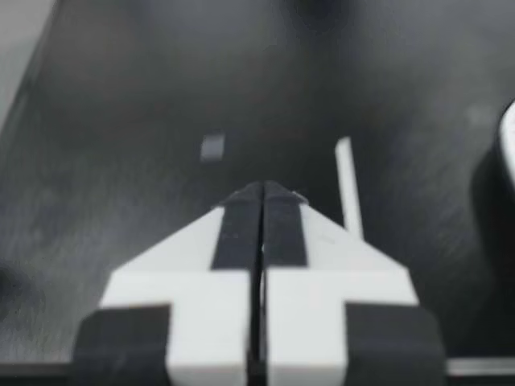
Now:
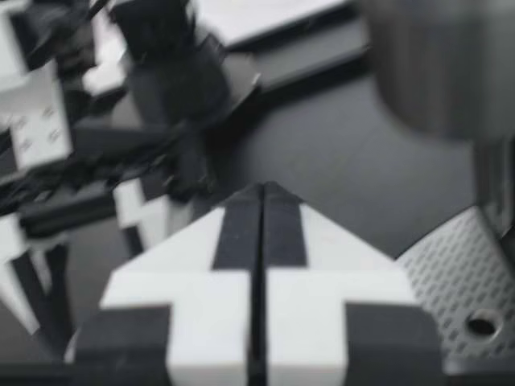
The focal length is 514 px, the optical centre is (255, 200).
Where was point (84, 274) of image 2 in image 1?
[190, 55]
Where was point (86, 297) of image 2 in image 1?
[192, 76]
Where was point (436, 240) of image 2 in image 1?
out of view
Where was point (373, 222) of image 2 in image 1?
[498, 55]
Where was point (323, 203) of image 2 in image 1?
[447, 27]
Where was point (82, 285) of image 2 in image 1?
[188, 64]
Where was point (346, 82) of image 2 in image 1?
out of view
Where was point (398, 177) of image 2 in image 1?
out of view
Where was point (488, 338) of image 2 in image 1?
out of view
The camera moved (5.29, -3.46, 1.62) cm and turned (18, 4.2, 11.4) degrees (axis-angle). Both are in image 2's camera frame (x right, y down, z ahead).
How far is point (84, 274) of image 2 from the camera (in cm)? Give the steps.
In image 1: (190, 55)
Lens distortion: small
Corrected for the turn = (190, 55) rotated by (-18, -4.2, -11.4) degrees = (143, 237)
Disparity in x = 143 − 84 = 59 px
Pixels from centre = 143 − 255 = -112 px
Depth = (focal length × move right − pixels from centre × move ahead) ÷ disparity = (514 × 5.29 − (-112) × 1.62) ÷ 59 = (2719.06 − (-181.44)) ÷ 59 = 2900.5 ÷ 59 = 49.2 cm
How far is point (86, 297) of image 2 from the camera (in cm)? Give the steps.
In image 1: (192, 76)
Lens distortion: small
Corrected for the turn = (192, 76) rotated by (-18, -4.2, -11.4) degrees = (148, 257)
Disparity in x = 148 − 86 = 62 px
Pixels from centre = 148 − 255 = -107 px
Depth = (focal length × move right − pixels from centre × move ahead) ÷ disparity = (514 × 5.29 − (-107) × 1.62) ÷ 62 = (2719.06 − (-173.34)) ÷ 62 = 2892.4 ÷ 62 = 46.7 cm
